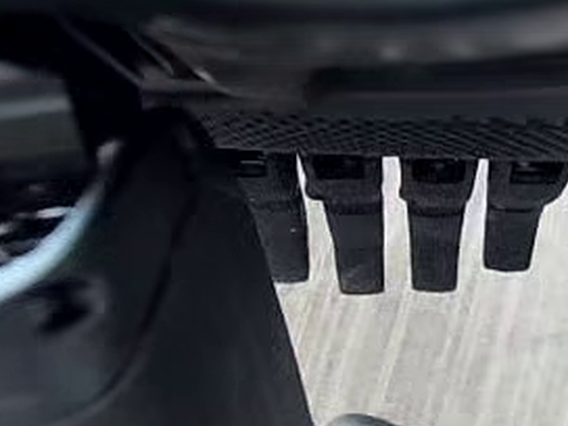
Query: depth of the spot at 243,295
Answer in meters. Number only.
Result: 0.070
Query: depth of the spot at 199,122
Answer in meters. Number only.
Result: 0.072
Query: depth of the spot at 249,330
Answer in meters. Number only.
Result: 0.070
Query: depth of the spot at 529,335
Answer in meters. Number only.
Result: 0.559
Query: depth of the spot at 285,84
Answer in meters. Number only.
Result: 0.064
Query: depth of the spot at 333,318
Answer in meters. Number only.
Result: 0.622
